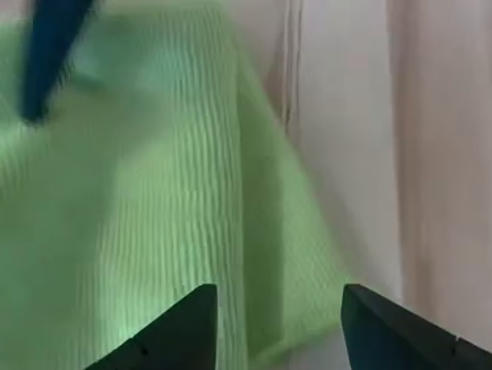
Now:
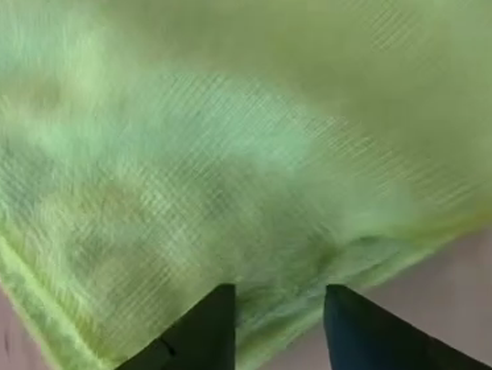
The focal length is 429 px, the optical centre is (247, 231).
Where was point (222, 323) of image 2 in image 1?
on the gripper
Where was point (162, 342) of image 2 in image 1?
on the gripper
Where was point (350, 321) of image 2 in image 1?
on the gripper
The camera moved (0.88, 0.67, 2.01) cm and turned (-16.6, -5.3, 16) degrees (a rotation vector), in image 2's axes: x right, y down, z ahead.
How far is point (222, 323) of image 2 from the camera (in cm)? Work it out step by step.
Same point in image 1: it moves with the camera, so can't triangulate
Depth ≈ 8.2 cm
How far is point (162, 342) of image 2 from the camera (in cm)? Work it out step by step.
Same point in image 1: it moves with the camera, so can't triangulate
Depth ≈ 7.2 cm
